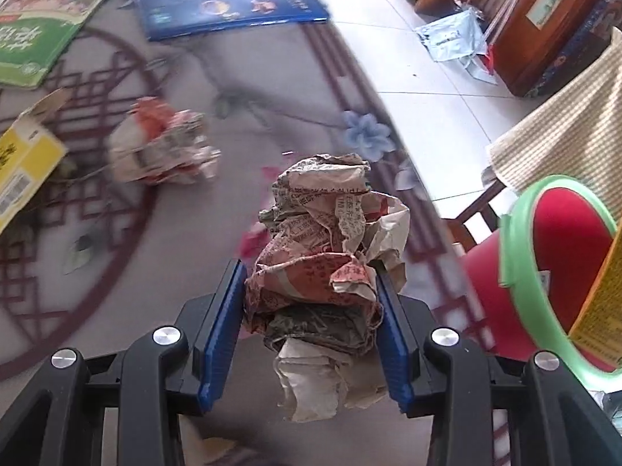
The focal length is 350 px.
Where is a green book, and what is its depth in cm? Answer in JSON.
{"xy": [20, 41], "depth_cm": 29.9}
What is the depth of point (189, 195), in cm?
27.5
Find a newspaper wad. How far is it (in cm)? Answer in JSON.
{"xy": [311, 287], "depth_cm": 10.1}
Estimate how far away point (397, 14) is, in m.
2.180
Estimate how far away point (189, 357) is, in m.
0.074
